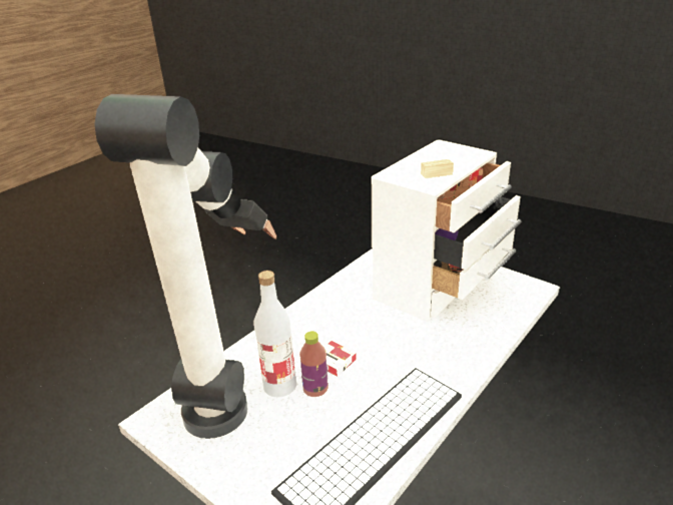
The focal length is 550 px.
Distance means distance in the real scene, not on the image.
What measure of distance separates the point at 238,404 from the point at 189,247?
0.401 m

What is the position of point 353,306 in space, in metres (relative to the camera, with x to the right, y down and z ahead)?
(0.047, 0.148, 1.509)

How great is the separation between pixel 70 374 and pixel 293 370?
5.142 feet

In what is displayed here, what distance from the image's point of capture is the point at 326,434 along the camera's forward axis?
1.135 metres

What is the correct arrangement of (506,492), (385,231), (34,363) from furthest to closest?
(34,363) → (506,492) → (385,231)

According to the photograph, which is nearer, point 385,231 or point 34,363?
point 385,231

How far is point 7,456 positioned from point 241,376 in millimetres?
1380

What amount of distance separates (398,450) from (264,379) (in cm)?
33.2

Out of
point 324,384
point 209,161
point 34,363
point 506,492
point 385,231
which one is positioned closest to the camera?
point 209,161

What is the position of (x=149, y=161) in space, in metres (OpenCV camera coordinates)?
(-0.281, -0.137, 0.847)

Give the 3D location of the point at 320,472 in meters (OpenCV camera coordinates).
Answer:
(-0.028, 0.414, 1.037)

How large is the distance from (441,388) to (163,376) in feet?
4.925

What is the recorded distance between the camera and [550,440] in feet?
6.406

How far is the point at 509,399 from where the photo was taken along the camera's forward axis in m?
2.131

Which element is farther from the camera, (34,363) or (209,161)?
(34,363)

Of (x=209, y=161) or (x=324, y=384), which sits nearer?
(x=209, y=161)

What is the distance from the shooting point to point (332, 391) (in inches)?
48.74

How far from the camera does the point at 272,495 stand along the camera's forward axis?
101.6 centimetres

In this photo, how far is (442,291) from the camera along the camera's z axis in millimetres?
1376

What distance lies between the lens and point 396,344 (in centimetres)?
136.5

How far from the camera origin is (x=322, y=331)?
4.666ft

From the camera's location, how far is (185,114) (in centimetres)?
85.2

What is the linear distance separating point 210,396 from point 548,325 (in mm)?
1877
